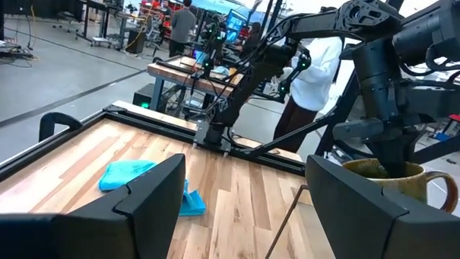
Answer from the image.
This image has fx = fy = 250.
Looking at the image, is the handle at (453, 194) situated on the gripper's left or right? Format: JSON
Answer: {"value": "right"}
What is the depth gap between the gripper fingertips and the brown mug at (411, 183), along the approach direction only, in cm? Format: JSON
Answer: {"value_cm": 17.0}
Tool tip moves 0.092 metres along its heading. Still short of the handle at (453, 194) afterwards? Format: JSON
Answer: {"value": true}
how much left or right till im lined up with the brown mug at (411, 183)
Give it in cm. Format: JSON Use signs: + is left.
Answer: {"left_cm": -22.3}
